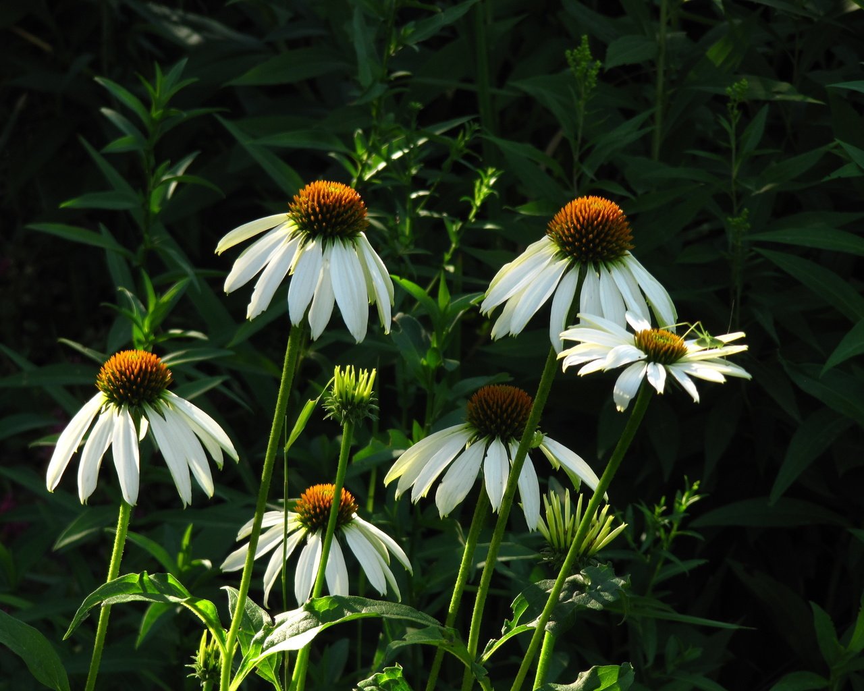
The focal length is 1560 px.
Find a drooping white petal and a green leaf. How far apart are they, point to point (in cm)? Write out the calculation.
Drooping white petal: at (125, 453), depth ≈ 63.4 cm
Green leaf: at (150, 594), depth ≈ 61.6 cm
Gap across the image ≈ 5.6 cm
Depth gap = 63.4 - 61.6 = 1.8 cm
Straight-line distance = √(gap across the image² + depth gap²) = √(5.6² + 1.8²) = 5.9 cm
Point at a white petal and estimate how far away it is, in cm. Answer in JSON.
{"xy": [171, 454], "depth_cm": 63.8}
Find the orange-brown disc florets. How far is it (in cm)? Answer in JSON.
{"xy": [591, 230], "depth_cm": 62.3}
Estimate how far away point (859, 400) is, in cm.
84.0
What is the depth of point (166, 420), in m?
0.654
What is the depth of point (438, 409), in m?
0.805
